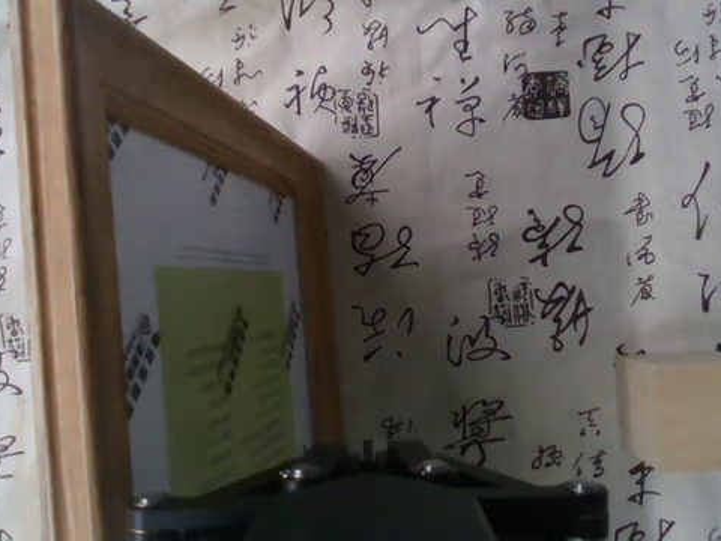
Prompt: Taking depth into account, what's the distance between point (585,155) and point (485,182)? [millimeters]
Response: 65 millimeters

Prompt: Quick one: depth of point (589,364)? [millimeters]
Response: 421 millimeters

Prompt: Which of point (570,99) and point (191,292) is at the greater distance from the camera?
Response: point (570,99)

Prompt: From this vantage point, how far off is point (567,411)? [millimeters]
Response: 421 millimeters

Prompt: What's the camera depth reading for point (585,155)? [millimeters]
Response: 427 millimeters

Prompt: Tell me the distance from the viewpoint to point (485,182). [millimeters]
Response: 428 millimeters

